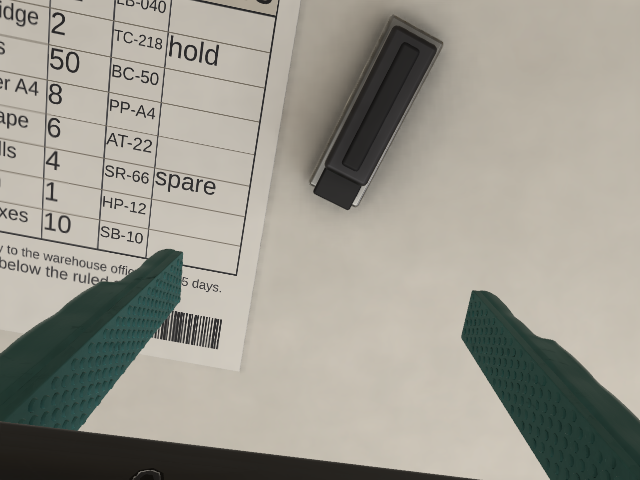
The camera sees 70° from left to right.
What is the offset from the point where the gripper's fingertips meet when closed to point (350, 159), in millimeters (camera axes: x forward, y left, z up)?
(111, -19, 81)

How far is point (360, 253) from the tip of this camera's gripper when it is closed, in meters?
0.168

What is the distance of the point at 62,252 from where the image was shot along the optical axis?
37.1cm

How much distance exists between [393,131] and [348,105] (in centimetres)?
3.8

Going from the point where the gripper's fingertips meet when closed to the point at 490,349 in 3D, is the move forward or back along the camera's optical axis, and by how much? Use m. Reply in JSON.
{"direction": "back", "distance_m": 0.031}

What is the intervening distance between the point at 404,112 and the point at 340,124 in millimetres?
46

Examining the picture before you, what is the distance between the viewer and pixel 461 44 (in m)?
0.330

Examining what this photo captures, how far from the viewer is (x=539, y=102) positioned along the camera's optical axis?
1.115ft

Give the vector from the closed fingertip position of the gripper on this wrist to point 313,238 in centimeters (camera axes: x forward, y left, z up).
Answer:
(16.1, 0.8, 2.6)

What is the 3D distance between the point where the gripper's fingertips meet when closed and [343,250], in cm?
16.5

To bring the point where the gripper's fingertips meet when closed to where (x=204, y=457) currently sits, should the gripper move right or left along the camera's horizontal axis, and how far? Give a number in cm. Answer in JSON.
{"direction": "left", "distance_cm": 2.0}

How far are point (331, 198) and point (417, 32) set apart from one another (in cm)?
12.7

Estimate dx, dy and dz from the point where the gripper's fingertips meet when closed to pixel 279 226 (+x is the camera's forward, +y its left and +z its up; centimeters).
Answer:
(15.9, 3.5, 3.6)

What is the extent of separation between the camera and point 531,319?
1.261 feet

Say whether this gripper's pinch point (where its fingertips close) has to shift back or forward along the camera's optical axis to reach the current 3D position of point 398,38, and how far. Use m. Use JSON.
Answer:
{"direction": "forward", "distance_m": 0.093}

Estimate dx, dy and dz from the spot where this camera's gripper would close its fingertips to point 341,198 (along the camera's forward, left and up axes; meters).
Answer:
(0.127, -0.013, 0.055)

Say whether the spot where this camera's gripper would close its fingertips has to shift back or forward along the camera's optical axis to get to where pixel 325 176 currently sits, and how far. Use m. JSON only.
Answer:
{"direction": "forward", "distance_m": 0.123}

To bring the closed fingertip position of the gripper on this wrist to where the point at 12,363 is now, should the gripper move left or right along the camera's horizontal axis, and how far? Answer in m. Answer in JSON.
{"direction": "left", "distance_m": 0.073}

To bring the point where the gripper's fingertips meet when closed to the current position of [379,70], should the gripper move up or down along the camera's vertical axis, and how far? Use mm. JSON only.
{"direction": "up", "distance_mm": 137}

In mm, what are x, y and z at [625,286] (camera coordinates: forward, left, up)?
(376, -250, -38)
